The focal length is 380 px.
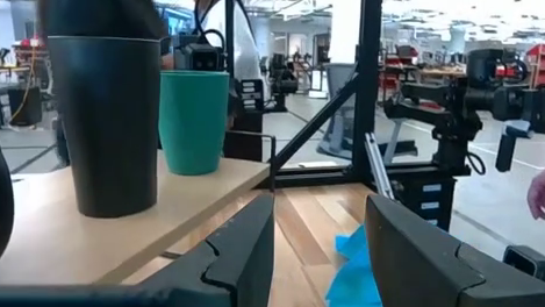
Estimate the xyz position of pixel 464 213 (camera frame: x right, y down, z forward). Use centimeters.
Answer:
(136.3, 42.5, 260.1)

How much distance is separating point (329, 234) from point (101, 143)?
0.389 meters

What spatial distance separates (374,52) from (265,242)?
0.731m

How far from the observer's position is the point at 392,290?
0.280 ft

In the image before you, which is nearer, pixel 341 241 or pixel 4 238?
pixel 4 238

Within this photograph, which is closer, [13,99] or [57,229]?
[57,229]

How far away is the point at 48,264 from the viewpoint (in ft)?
0.729

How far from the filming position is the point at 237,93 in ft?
1.892

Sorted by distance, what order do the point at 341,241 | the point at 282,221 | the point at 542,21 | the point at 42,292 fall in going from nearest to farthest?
the point at 42,292 < the point at 341,241 < the point at 282,221 < the point at 542,21

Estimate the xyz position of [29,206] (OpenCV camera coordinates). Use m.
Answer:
(-0.189, 0.041, 0.303)

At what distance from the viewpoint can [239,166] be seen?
16.37 inches

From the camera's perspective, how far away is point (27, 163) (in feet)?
11.639

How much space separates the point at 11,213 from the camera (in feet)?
0.521

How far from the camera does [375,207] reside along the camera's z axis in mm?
96

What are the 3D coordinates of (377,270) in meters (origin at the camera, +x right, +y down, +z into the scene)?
(0.026, 0.029, 0.094)

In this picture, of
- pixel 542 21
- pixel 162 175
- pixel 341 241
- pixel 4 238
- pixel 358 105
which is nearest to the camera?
pixel 4 238

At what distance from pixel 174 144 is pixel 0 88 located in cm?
597.0

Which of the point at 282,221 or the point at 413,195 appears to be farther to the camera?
the point at 413,195

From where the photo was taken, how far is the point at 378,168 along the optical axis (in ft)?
2.460

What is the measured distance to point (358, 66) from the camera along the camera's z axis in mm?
754

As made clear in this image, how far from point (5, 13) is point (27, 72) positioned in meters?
0.771

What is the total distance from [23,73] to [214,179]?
5997 millimetres

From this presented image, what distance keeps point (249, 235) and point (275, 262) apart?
17.04 inches
